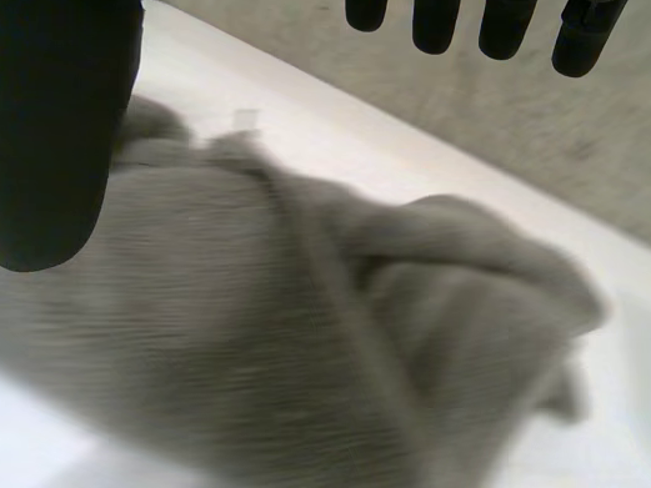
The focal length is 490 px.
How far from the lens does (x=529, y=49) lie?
0.592 meters

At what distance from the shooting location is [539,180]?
63.6 cm

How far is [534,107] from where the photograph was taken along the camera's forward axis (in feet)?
2.010

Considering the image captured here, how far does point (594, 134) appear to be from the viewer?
1.924 ft

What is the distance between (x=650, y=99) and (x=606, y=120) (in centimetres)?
5.0

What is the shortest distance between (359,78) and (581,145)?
1.061 feet

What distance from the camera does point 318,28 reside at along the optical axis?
0.734 meters

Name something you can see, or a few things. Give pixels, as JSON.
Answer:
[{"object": "grey cloth", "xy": [325, 355]}]

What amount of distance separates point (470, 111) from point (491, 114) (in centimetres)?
2.9

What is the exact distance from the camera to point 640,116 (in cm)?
55.4

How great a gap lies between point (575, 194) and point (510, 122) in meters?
0.125

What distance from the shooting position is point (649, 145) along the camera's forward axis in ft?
1.837

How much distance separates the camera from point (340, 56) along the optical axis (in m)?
0.729

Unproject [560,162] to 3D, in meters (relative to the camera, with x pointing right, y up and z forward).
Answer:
(0.303, 0.105, 0.618)

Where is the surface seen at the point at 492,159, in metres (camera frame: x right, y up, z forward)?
(0.228, 0.116, 0.657)
